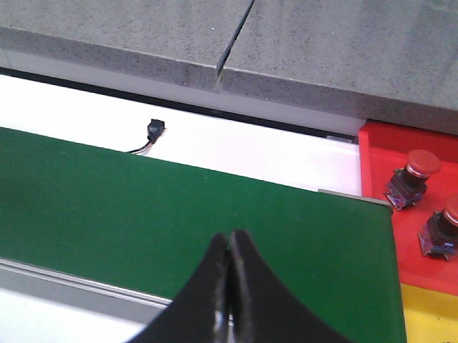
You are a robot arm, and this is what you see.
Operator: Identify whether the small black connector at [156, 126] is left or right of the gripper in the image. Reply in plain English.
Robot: Left, judging by the image.
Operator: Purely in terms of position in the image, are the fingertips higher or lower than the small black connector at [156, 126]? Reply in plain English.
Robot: The fingertips are lower in the image.
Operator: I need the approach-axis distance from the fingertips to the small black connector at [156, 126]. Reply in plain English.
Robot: I'd say 16.0 inches.
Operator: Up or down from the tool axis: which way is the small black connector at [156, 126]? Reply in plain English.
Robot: You'd move down.
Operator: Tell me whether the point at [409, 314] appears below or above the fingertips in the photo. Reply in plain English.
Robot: The point at [409, 314] appears below the fingertips in the photo.
